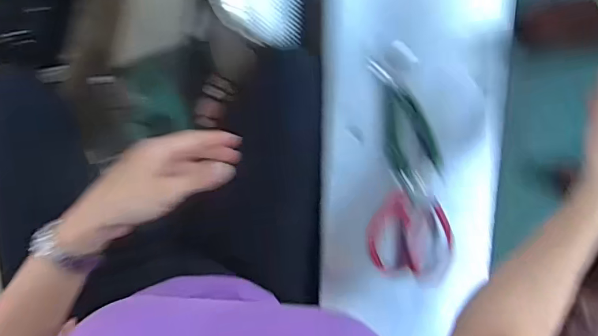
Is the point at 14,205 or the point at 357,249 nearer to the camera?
the point at 357,249

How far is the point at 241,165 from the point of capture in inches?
21.90

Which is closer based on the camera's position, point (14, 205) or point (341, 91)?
point (341, 91)

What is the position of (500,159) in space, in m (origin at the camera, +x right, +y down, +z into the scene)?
(0.269, -0.010, 0.629)

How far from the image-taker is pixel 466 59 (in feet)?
1.963

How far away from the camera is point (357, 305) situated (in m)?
0.580

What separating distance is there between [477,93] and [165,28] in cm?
113.2

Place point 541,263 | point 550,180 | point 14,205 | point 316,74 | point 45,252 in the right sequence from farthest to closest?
point 14,205, point 550,180, point 316,74, point 541,263, point 45,252

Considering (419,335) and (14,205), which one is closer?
(419,335)

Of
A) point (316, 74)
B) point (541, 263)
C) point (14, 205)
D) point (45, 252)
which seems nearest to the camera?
point (45, 252)

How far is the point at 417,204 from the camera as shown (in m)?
0.595

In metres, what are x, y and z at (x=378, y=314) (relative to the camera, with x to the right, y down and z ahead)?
(0.101, 0.189, 0.581)

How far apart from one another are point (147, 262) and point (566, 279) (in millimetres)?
442

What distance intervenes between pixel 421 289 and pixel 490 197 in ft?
0.505

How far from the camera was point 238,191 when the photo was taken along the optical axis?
55.4 cm

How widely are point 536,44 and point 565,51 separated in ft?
0.127

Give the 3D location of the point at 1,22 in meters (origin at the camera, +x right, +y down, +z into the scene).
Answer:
(-0.629, -0.309, 0.910)

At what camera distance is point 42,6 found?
0.936 metres

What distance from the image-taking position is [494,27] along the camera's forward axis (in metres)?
0.599

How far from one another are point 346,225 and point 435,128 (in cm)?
16.7

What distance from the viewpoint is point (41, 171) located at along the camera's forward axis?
83.9cm

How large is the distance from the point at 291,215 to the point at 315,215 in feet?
0.108

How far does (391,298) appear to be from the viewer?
0.584m
